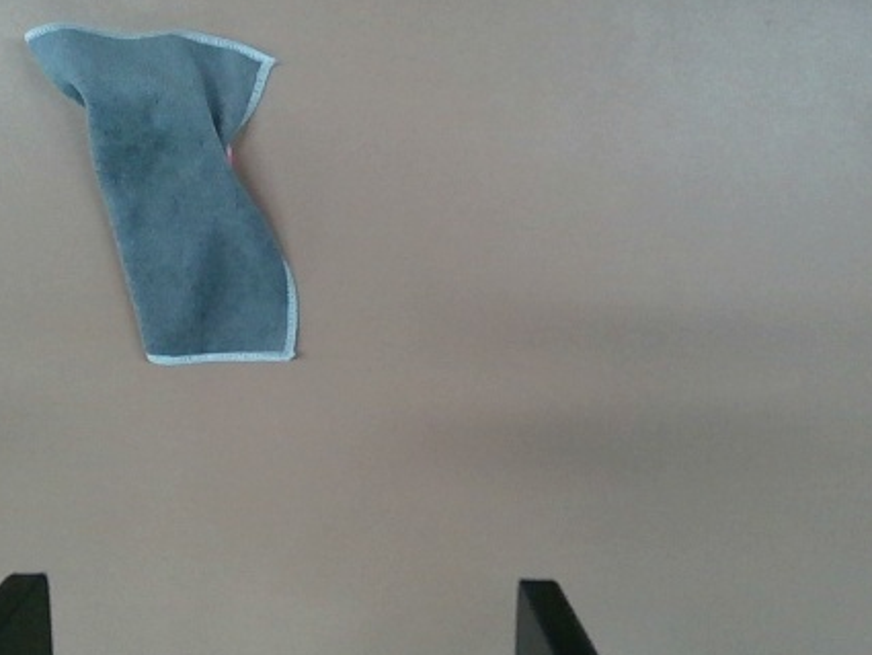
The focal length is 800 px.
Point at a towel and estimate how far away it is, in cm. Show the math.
Location: (167, 99)
Edges: (148, 35), (180, 364)
Span in the image = √((180 - 148)² + (364 - 35)²) = 331 px
Actual span ≈ 22.8 cm
Distance = focal length × actual span / span in the image = 800 × 22.8 / 331 = 55.1 cm
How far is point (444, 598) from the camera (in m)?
0.622
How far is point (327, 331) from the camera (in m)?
0.579
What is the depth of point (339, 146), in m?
0.554
